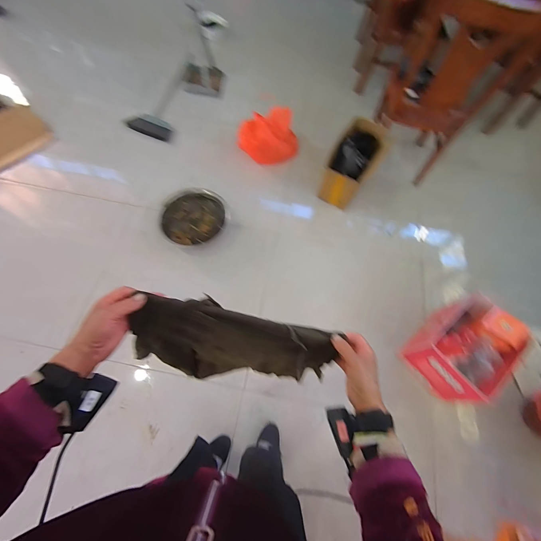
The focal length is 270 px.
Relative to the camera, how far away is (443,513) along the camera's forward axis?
39.57 inches

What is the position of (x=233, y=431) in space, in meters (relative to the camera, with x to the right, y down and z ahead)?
(-0.154, 0.663, 1.117)

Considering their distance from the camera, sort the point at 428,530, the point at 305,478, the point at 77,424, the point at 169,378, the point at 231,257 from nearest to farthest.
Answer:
1. the point at 428,530
2. the point at 77,424
3. the point at 305,478
4. the point at 169,378
5. the point at 231,257

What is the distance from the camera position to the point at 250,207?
158.7 cm

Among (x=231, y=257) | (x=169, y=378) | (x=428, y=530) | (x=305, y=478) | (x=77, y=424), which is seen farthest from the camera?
(x=231, y=257)

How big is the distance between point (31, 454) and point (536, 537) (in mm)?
1498

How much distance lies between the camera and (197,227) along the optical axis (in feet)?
4.62

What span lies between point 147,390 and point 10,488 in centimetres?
91.3

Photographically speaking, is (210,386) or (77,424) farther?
(210,386)

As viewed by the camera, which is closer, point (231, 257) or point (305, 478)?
point (305, 478)

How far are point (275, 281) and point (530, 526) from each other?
1316 millimetres

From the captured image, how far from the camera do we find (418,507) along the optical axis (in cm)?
31.3

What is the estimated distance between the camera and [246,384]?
117.8 centimetres

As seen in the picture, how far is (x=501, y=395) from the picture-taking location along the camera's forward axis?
1.27 meters

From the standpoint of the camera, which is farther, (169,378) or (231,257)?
(231,257)

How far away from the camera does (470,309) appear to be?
3.671 ft

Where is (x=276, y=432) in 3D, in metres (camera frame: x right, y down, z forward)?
(0.025, 0.649, 1.089)

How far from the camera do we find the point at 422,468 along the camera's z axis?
43.71 inches

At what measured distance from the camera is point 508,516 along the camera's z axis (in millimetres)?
1024

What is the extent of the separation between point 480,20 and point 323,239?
1092 millimetres

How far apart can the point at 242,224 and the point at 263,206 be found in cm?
16.4

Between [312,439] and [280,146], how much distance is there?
5.132 ft

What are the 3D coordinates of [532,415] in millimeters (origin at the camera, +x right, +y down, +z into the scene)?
(1087, 601, 1125)
